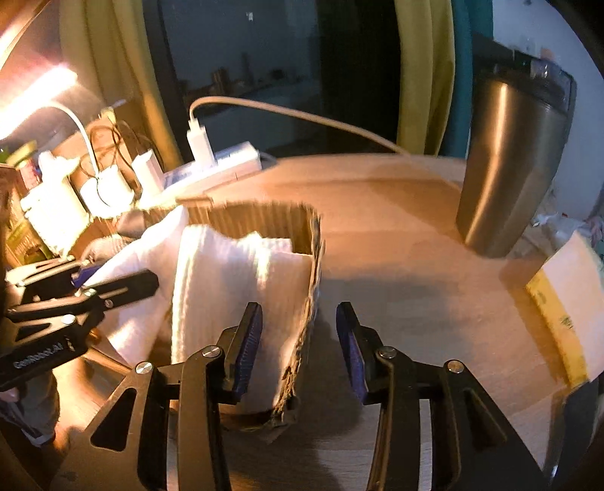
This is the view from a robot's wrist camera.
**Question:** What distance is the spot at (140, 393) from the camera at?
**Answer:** 4.9 centimetres.

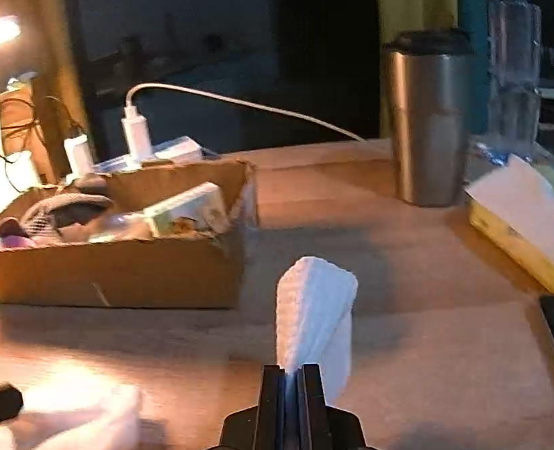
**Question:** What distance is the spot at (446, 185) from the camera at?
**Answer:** 37.4 centimetres.

